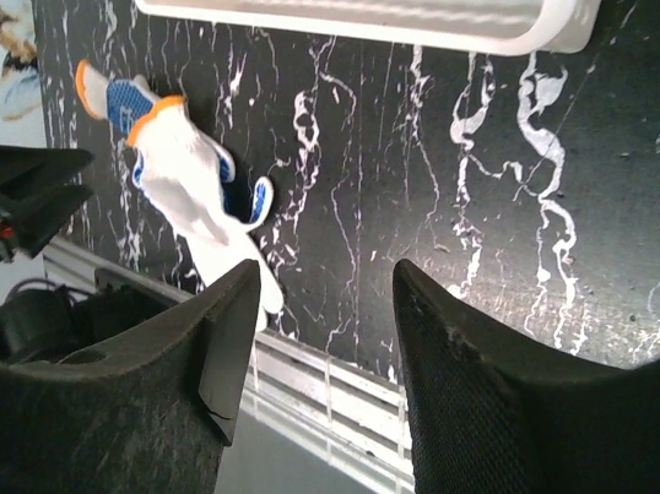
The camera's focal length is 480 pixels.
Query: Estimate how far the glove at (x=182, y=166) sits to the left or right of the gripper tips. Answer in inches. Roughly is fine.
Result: Something like 5in to the left.
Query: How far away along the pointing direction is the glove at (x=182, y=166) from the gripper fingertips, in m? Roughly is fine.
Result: Roughly 0.23m ahead of the tips.
